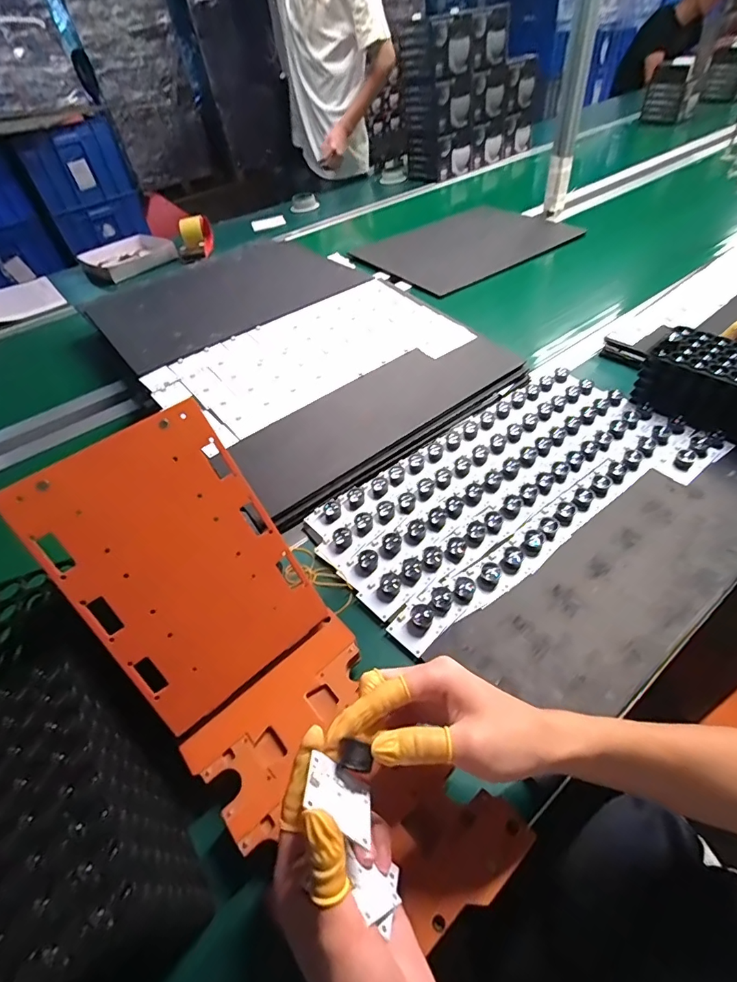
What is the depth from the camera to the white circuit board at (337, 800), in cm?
26.3
